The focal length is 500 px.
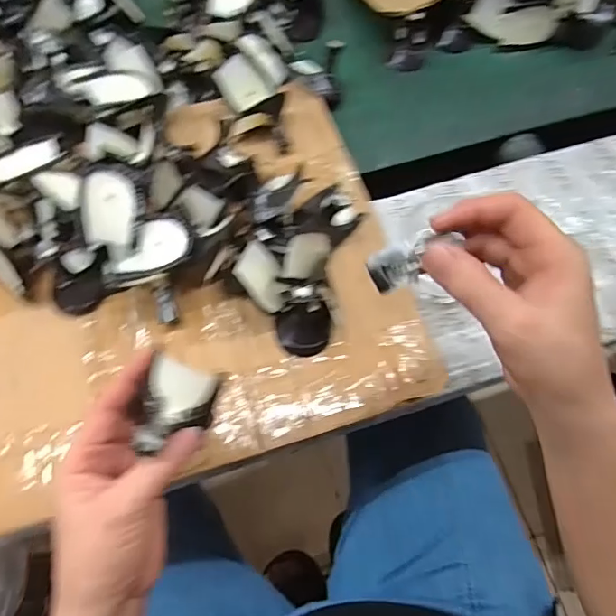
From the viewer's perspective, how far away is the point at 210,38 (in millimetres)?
502

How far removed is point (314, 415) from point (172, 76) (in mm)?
400

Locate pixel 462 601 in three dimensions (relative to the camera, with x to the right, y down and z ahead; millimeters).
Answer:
(133, 253, 442)

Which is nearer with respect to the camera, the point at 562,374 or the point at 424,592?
the point at 562,374

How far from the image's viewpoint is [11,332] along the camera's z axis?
432 millimetres

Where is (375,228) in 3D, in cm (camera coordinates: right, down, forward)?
(6.3, -7.5, 47.2)

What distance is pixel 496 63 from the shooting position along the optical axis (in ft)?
1.952

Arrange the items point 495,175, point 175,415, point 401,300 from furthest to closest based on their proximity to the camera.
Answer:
point 495,175
point 401,300
point 175,415

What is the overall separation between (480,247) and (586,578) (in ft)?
0.717

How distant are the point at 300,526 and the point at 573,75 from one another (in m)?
1.034

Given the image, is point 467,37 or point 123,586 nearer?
point 123,586

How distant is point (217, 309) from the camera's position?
0.440 m

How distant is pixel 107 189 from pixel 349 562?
41.6 cm

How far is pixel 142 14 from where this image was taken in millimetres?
593

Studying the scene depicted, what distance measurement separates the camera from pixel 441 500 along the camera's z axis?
502 mm

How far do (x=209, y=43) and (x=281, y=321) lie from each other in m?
0.301

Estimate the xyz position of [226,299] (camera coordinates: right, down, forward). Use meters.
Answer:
(-0.072, -0.008, 0.442)

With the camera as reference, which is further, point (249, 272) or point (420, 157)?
point (420, 157)

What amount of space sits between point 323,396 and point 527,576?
0.278 meters

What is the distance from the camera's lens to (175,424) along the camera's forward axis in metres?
0.301

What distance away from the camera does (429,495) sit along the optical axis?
1.667 ft

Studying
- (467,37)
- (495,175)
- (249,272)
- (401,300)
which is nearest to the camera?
(249,272)

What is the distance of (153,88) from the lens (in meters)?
0.506
